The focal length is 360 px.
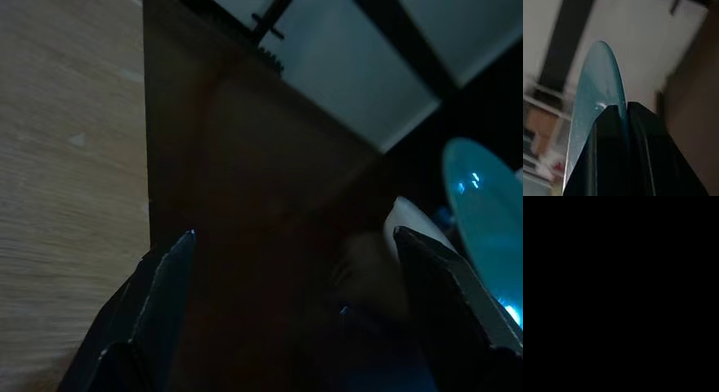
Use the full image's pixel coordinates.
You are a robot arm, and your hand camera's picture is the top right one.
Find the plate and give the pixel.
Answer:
(592, 104)

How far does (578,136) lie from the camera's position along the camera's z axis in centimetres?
22.9

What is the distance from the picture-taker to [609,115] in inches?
3.96

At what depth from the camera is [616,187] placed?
0.07 m

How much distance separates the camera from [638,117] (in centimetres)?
9.4

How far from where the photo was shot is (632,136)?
0.303ft

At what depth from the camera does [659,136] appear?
3.37 inches
